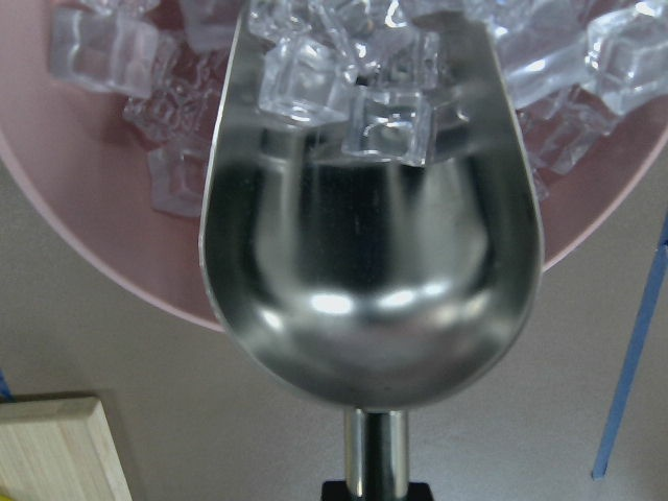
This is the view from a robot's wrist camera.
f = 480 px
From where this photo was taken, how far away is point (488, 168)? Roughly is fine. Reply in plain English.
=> The distance between the lens and point (488, 168) is 14 centimeters.
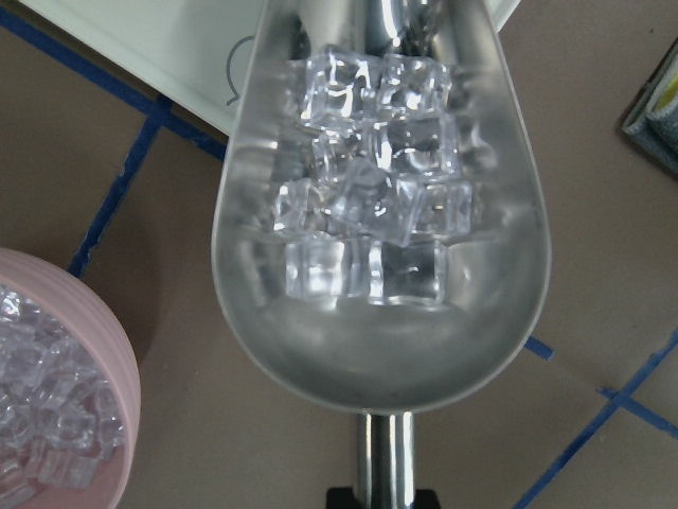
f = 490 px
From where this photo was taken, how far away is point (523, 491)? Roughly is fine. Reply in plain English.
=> The distance between the lens and point (523, 491) is 41 centimeters.
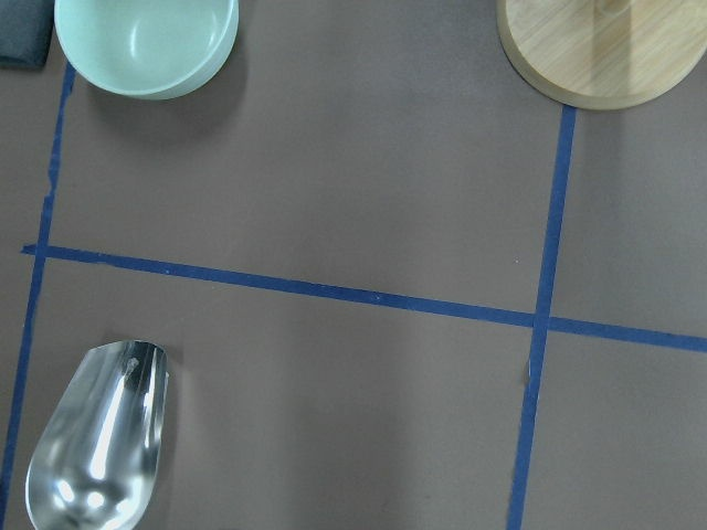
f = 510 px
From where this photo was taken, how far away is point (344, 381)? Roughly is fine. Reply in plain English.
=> The distance between the lens and point (344, 381) is 38 centimeters.
